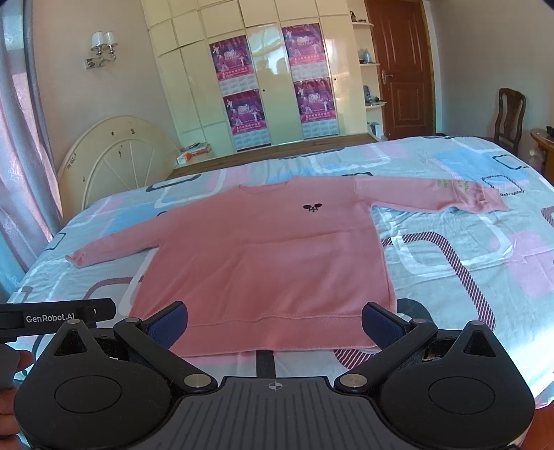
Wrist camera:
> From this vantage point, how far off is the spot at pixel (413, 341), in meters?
0.070 m
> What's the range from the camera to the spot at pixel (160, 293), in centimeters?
48.4 cm
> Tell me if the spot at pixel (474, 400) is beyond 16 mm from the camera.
yes
